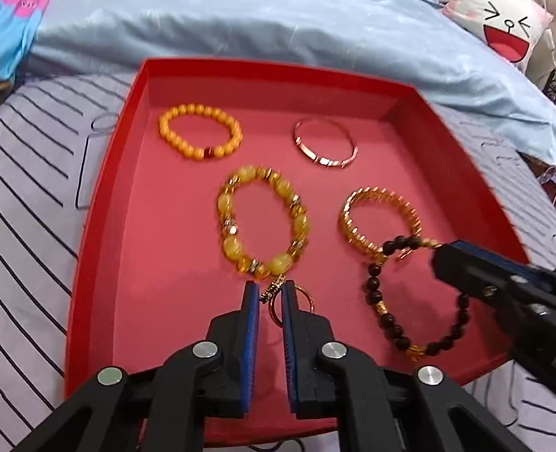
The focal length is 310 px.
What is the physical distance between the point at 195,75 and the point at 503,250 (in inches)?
10.16

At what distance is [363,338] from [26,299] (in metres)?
0.189

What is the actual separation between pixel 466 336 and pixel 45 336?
245 millimetres

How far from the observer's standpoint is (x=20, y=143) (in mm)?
188

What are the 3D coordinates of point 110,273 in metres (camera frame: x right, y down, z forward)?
(-0.083, 0.025, 0.139)

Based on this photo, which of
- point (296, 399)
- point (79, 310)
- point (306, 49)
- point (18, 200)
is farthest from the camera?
point (306, 49)

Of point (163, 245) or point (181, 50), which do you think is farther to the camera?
point (181, 50)

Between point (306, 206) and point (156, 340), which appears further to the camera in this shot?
point (306, 206)

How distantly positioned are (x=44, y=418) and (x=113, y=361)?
0.053 m

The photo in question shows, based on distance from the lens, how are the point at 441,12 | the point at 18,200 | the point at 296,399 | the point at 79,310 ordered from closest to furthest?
the point at 296,399 < the point at 79,310 < the point at 18,200 < the point at 441,12

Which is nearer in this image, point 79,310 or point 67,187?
point 79,310

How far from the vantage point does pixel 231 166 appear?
0.213m

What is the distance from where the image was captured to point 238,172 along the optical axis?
202mm

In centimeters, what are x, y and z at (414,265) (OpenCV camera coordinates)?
(9.0, 2.7, 19.2)

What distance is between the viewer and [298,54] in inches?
14.16

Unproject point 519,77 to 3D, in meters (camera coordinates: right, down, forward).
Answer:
(0.710, -0.416, 0.625)

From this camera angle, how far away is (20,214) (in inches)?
6.10

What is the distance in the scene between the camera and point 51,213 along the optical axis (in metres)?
0.162

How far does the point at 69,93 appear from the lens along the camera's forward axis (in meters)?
0.234

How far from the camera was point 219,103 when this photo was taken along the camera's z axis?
24.0 cm

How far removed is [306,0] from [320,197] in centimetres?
41.9

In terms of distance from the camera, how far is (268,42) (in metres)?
0.343

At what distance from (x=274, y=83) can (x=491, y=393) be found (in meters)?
0.281
